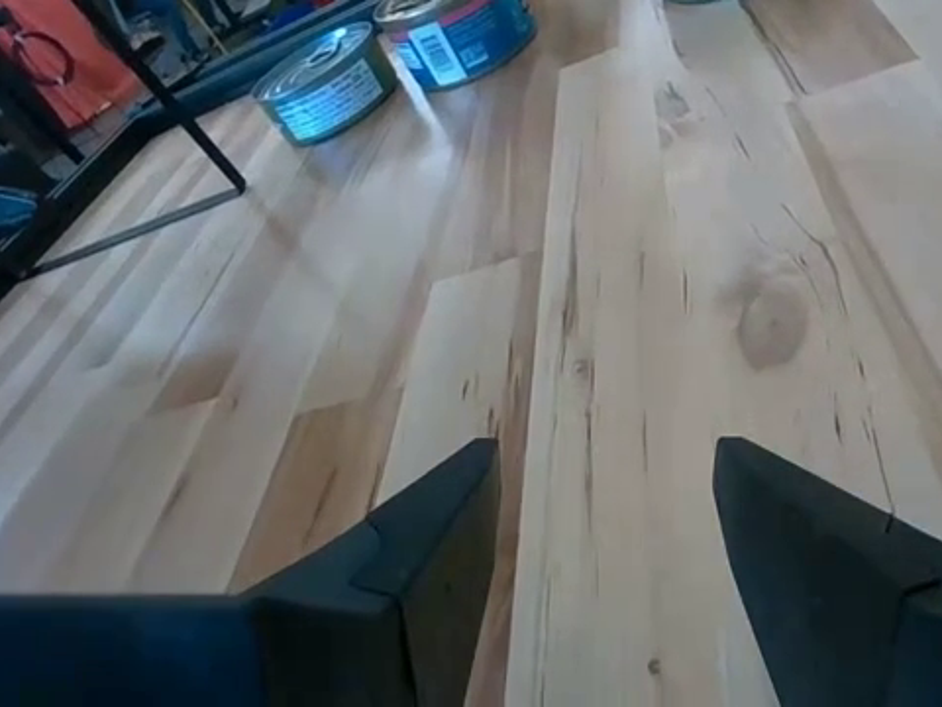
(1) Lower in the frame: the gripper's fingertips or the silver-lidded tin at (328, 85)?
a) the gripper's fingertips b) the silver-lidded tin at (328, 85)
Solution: a
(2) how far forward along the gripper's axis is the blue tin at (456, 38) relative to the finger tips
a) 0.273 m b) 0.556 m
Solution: a
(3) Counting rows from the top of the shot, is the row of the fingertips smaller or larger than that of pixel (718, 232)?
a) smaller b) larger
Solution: b
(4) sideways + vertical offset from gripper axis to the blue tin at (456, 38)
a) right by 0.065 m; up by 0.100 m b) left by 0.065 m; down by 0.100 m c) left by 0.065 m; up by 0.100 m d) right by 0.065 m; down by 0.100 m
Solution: c
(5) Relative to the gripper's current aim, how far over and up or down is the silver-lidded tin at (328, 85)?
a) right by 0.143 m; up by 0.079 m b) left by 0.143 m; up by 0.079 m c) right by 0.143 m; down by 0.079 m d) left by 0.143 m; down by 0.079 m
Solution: b
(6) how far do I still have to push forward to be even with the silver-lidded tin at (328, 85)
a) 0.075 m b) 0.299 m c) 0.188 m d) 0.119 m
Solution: b
